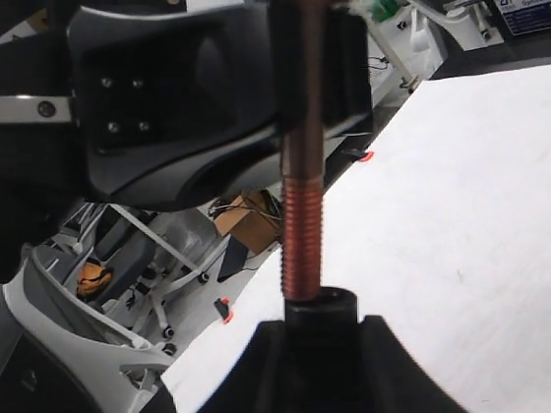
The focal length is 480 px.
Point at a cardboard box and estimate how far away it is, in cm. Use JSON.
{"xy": [248, 221], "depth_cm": 234.5}
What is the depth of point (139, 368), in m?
1.064
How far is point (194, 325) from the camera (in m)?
2.484
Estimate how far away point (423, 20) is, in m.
1.421
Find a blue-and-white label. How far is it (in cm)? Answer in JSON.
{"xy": [525, 15], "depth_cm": 67.3}
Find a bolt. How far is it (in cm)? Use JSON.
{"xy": [46, 108], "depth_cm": 14.8}
